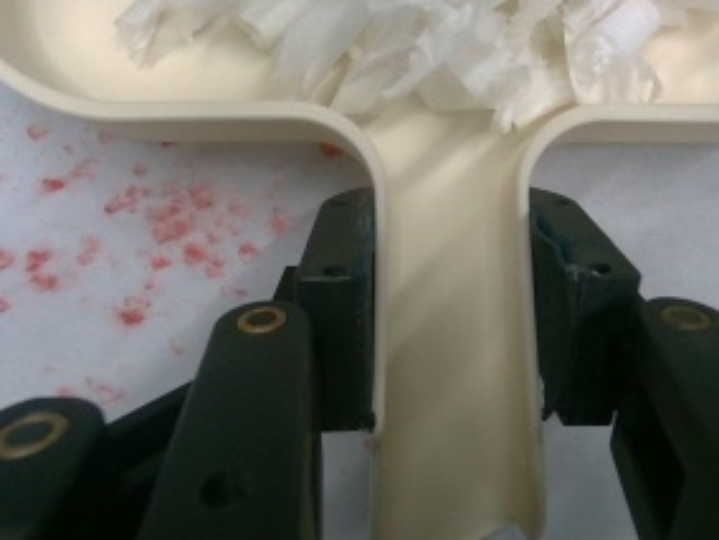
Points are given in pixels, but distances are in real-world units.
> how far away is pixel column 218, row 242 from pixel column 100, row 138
0.032 meters
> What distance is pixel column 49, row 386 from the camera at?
0.112 meters
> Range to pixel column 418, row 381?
0.096 meters
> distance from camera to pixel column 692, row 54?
0.098 meters
